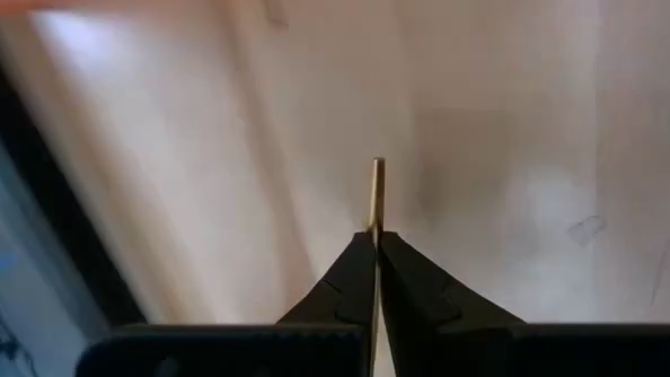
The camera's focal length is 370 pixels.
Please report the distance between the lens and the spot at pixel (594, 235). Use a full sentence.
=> In camera coordinates, the spot at pixel (594, 235) has a depth of 9.4 centimetres.
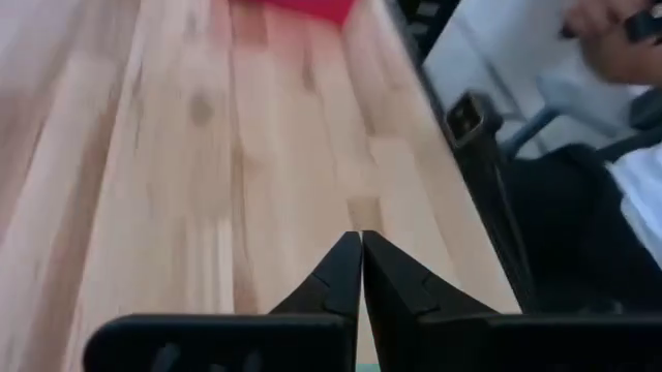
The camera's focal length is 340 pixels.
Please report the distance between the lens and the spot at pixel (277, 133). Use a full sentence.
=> In camera coordinates, the spot at pixel (277, 133) has a depth of 30.5 centimetres.
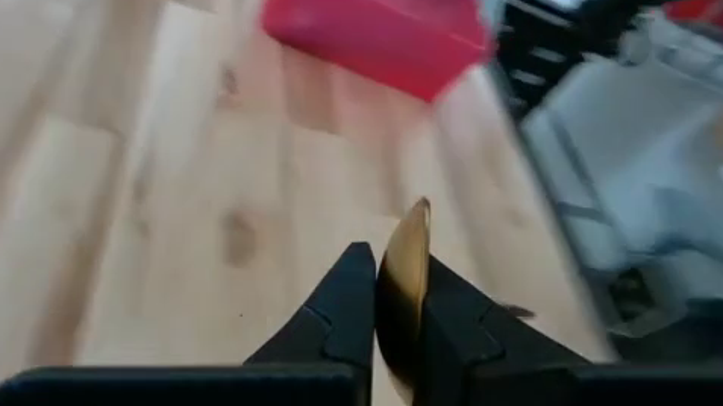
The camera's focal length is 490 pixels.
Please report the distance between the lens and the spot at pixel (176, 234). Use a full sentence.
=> In camera coordinates, the spot at pixel (176, 234) has a depth of 24.7 centimetres.
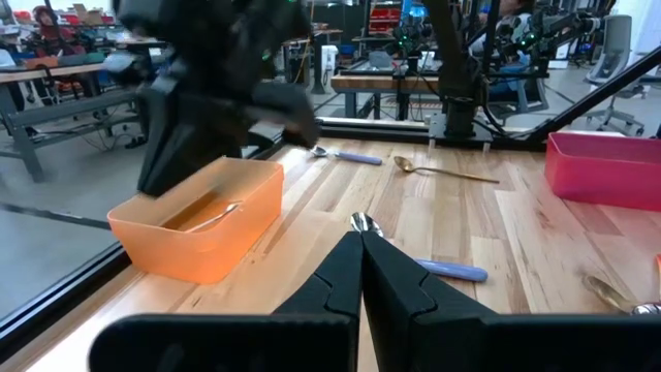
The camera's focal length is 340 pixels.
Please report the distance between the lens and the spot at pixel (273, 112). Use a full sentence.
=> In camera coordinates, the spot at pixel (273, 112) has a depth of 21.8 centimetres.
